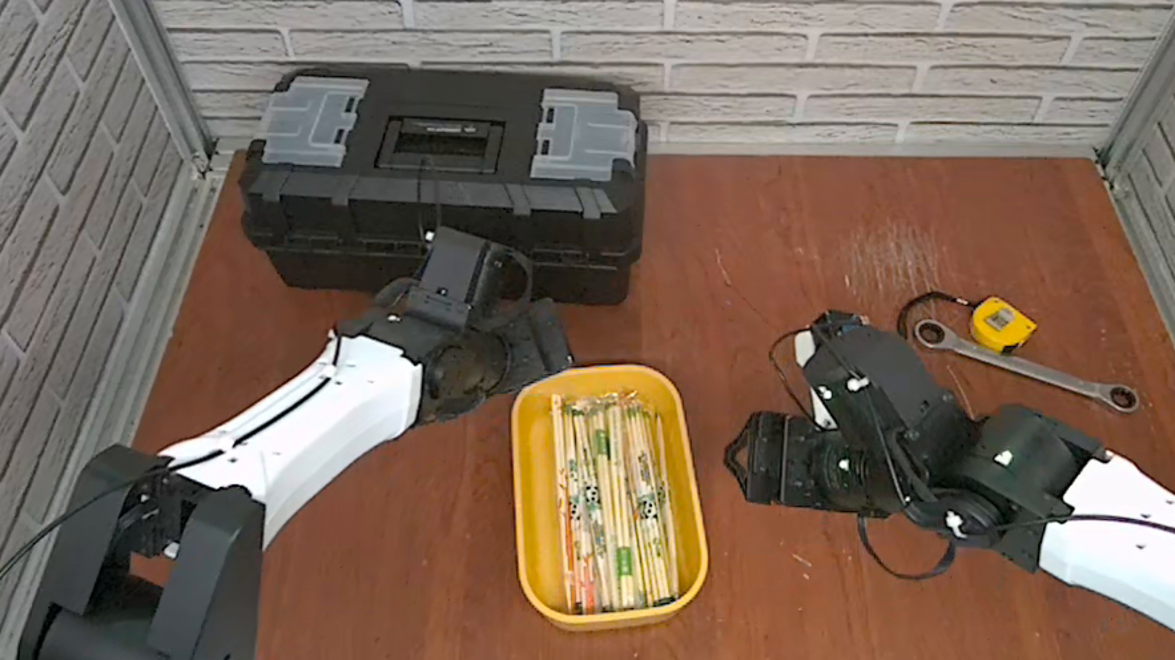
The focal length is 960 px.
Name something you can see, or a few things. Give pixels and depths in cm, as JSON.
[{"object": "silver metal wrench", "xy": [933, 333], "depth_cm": 105.3}]
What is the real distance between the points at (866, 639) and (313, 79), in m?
0.791
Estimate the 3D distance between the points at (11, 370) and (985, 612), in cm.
92.3
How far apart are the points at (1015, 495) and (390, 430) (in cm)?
37.7
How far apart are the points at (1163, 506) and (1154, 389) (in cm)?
58.0
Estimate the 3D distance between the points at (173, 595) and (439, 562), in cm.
47.0
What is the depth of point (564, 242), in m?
0.979
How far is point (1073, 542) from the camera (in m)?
0.511
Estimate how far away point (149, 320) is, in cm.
111.7
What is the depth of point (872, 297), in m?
1.092
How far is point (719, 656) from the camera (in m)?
0.847
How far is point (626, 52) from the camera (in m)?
1.162
